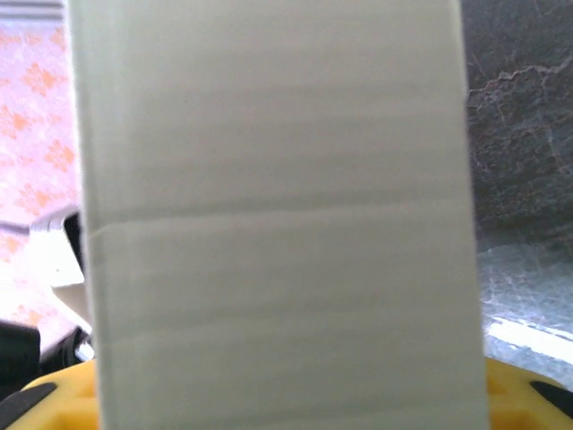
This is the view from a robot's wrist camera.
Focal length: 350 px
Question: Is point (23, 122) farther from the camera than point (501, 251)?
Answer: yes

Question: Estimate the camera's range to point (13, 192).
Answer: roughly 62.2 cm

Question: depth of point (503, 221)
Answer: roughly 10.4 cm

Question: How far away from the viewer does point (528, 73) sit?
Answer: roughly 8.9 cm

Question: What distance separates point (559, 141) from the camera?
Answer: roughly 8.7 cm

